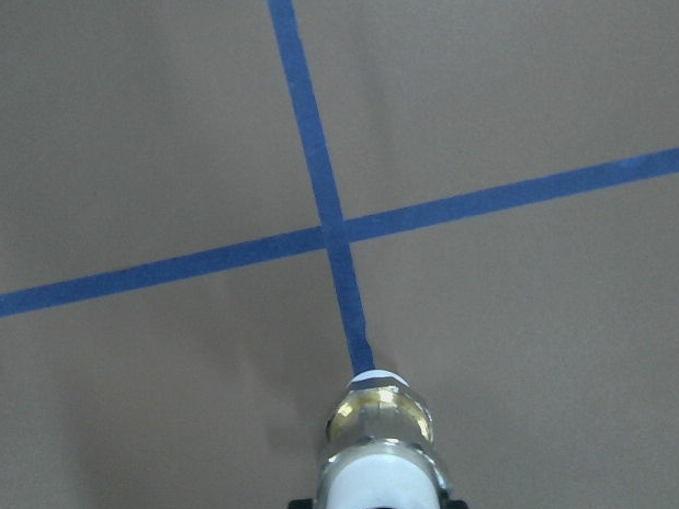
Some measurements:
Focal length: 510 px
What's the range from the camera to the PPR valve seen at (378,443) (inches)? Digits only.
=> 6.3
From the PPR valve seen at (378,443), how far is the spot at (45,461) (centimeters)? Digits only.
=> 17.1
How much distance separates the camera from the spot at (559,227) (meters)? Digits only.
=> 0.211
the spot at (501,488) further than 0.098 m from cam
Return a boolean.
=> true
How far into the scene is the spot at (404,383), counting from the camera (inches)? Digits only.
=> 8.6
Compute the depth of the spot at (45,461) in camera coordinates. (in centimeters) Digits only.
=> 23.5
